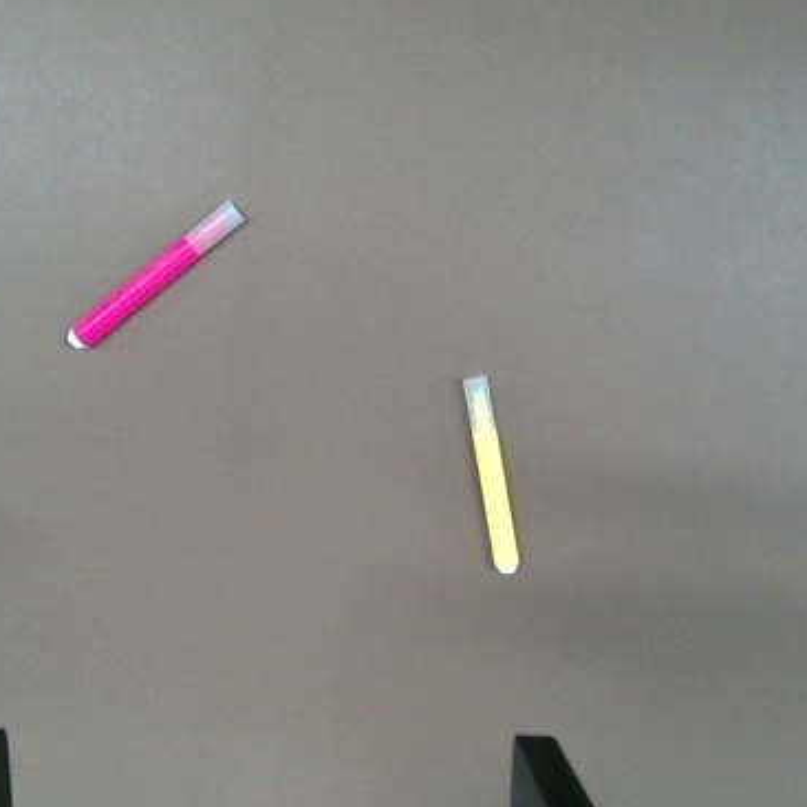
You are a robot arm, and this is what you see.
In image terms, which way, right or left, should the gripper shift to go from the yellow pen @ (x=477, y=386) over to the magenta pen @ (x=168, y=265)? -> Left.
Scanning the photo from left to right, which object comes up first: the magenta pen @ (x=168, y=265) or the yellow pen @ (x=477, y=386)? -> The magenta pen.
